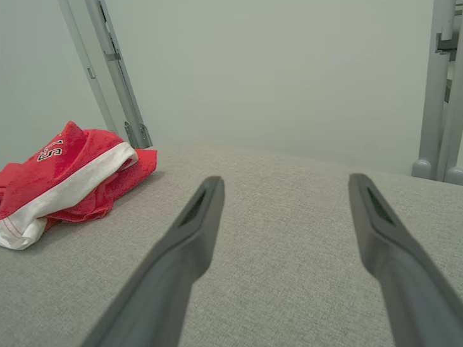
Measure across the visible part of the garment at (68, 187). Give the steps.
Physical size ≈ 10.5 cm
Endpoints: (41, 148), (91, 220)
Size in pixels = sqrt((91 - 41)^2 + (220 - 148)^2) = 88 px
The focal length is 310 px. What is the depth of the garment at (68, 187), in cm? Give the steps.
Distance = focal length * physical size / size in pixels = 310 * 10.5 / 88 = 37.0 cm
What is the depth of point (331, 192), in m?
0.388
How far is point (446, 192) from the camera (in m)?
0.376
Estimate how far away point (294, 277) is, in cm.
27.2
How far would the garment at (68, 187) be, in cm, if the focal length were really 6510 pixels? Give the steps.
Distance = focal length * physical size / size in pixels = 6510 * 10.5 / 88 = 776.8 cm
